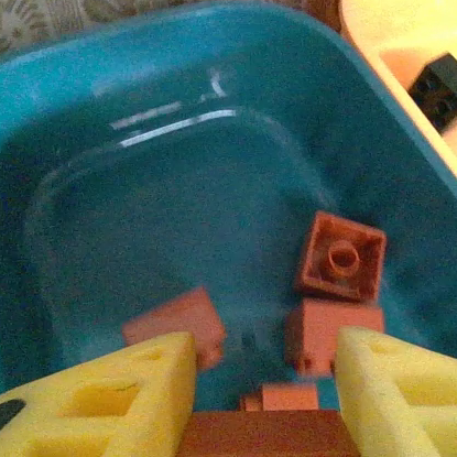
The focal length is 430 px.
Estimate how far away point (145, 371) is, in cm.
7.3
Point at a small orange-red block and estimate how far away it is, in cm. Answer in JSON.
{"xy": [314, 324], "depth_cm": 15.7}
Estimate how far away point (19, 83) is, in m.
0.15
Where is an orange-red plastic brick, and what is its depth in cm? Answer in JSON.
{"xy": [344, 250], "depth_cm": 18.4}
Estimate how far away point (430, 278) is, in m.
0.18
